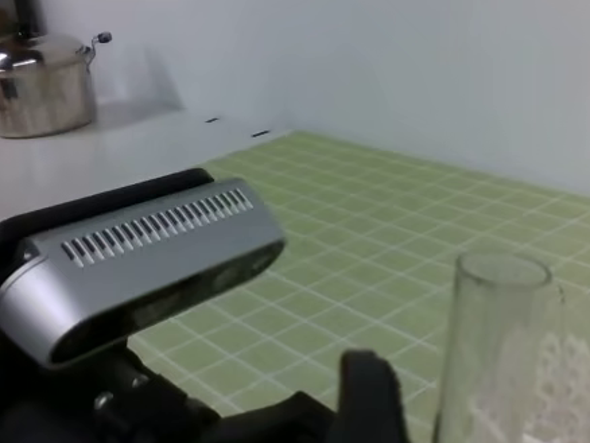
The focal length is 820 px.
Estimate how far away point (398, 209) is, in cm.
90.8
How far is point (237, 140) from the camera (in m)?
1.31
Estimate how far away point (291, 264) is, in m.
0.81
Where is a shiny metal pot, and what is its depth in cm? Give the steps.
Position in the image: (35, 81)
Edge pixels: (34, 38), (42, 135)
Apparent size = √((42 − 34)² + (135 − 38)²) = 97 px
Real size ≈ 19.0 cm
Distance from the camera = focal length × real size ÷ apparent size = 820 × 19.0 ÷ 97 = 160.6 cm
